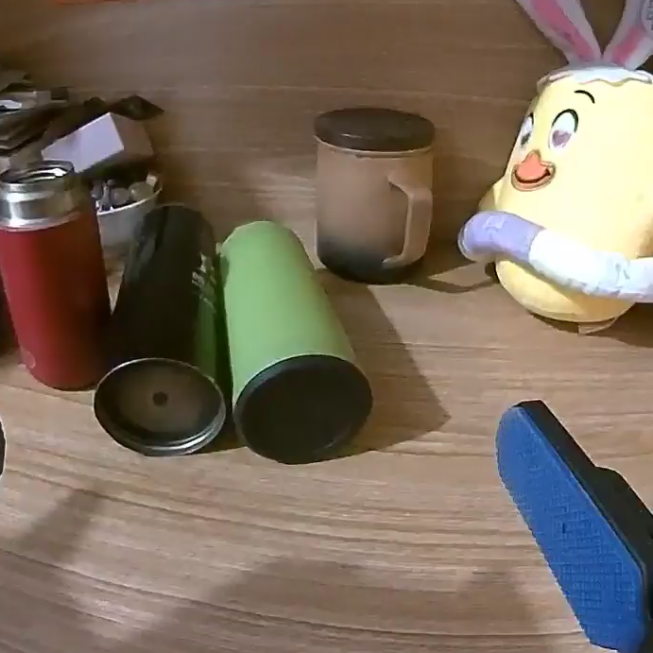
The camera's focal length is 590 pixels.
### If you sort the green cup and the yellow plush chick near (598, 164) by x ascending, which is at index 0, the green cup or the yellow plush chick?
the green cup

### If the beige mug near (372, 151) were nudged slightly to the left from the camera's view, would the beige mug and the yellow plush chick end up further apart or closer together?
further apart

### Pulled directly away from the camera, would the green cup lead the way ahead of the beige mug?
no

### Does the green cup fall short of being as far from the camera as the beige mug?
yes

